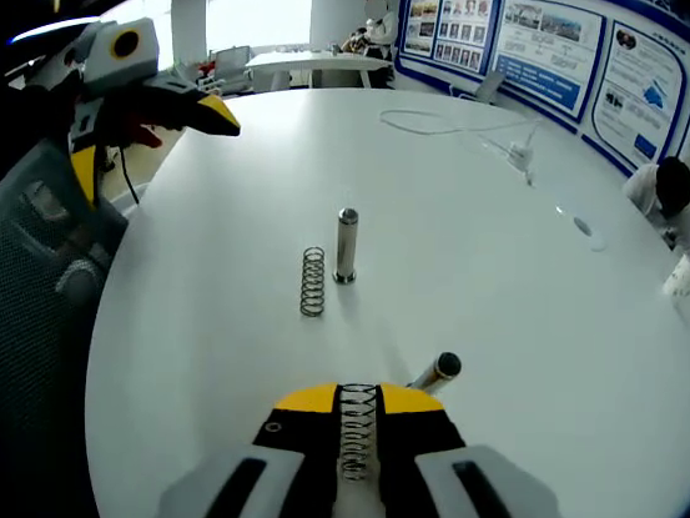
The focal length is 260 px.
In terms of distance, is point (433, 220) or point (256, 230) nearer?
point (256, 230)

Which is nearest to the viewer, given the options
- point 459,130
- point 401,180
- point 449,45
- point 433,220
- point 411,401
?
point 411,401

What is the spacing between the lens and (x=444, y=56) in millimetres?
2492

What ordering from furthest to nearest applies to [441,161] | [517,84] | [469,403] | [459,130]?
[517,84] > [459,130] > [441,161] > [469,403]

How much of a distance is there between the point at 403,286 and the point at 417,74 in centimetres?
428.3

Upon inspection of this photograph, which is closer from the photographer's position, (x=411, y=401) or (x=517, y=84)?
(x=411, y=401)

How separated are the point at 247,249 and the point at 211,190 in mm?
118

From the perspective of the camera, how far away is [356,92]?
62.9 centimetres

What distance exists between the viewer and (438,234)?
23.2 centimetres

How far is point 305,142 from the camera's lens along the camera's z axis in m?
0.358

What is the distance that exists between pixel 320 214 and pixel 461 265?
0.135m

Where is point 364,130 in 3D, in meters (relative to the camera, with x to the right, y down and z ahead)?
(0.031, -0.217, 0.404)

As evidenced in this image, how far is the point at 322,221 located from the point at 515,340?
7.52 inches

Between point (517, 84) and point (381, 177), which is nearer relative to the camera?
point (381, 177)

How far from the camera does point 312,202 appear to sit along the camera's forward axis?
0.837ft

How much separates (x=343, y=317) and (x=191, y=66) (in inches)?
178.55

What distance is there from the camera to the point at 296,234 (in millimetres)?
223

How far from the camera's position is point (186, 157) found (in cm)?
33.4

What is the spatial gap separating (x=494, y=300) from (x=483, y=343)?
4.3 cm

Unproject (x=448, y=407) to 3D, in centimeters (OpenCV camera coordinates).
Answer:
(6.1, 8.9, 13.0)

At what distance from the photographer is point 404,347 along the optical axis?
0.517 feet

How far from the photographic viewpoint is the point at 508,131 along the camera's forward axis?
1.785 feet

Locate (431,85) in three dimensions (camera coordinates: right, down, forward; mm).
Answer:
(1183, -2474, 2988)
